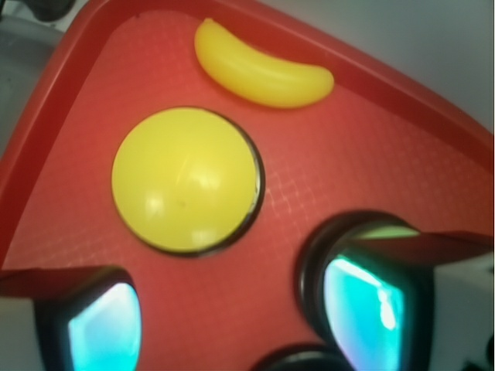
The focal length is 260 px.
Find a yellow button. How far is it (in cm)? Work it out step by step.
Pixel: (188, 170)
Endpoints: (128, 136), (246, 227)
Span in the image = √((246 − 128)² + (227 − 136)²) = 149 px
Physical span ≈ 7.3 cm
Depth = focal length × physical span ÷ span in the image = 260 × 7.3 ÷ 149 = 12.7 cm
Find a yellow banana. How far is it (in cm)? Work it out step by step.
Pixel: (267, 80)
Endpoints: (195, 44), (320, 98)
Span in the image = √((320 − 195)² + (98 − 44)²) = 136 px
Physical span ≈ 7.9 cm
Depth = focal length × physical span ÷ span in the image = 260 × 7.9 ÷ 136 = 15.1 cm
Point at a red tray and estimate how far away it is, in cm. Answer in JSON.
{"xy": [382, 144], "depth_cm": 16.0}
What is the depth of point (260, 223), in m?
0.154
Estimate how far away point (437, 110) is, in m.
0.150
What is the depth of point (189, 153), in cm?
12.0
